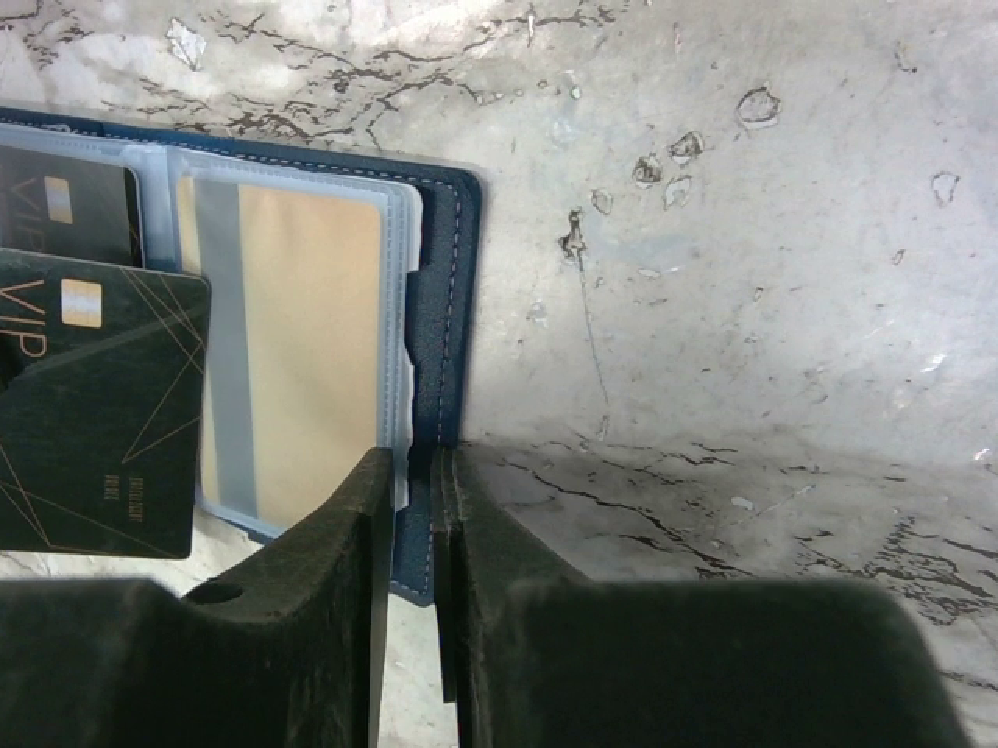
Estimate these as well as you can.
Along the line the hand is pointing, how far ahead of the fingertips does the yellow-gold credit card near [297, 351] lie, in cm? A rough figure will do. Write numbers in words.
two centimetres

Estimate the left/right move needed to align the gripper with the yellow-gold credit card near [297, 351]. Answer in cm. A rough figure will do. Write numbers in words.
three centimetres to the left

